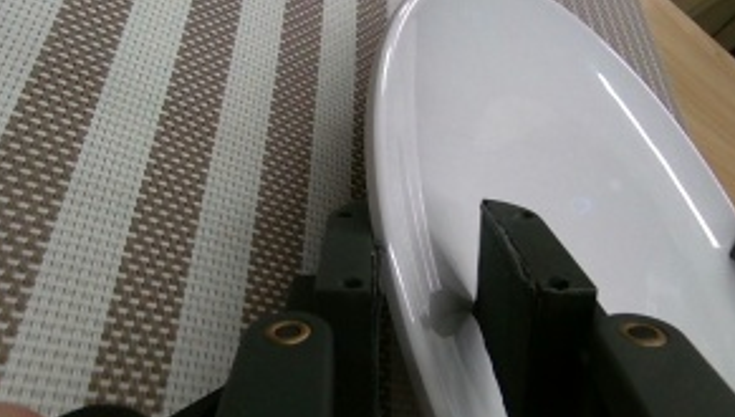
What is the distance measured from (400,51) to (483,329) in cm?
6.4

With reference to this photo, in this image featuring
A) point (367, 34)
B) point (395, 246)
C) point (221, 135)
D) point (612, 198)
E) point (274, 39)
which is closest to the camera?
point (395, 246)

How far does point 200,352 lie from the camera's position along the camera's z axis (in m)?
0.095

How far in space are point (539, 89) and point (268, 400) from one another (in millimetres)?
168

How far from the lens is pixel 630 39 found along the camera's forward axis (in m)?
0.308

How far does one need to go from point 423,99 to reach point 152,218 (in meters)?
0.081

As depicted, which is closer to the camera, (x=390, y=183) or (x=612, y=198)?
(x=390, y=183)

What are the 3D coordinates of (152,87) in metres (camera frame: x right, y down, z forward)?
(-0.043, -0.025, 0.112)

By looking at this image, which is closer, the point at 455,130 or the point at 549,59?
the point at 455,130

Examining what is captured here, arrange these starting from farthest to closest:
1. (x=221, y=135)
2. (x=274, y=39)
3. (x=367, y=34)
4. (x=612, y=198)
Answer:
(x=612, y=198)
(x=367, y=34)
(x=274, y=39)
(x=221, y=135)

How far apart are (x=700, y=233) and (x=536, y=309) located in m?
0.176

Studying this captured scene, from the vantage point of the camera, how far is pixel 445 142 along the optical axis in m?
0.157

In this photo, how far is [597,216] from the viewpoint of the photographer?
0.191 meters

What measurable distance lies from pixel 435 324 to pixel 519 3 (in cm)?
14.3

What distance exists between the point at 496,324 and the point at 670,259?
14.3 centimetres

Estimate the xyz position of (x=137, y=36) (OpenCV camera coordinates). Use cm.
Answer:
(-4.8, -3.6, 11.5)

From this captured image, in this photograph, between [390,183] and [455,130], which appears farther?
[455,130]

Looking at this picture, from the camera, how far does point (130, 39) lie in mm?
114

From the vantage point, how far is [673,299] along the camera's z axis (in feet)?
0.626

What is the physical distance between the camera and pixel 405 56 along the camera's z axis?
13.3cm

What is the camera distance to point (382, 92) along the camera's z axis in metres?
0.105

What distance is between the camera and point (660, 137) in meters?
0.219

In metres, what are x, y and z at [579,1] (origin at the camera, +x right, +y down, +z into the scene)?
(0.112, -0.109, 0.286)
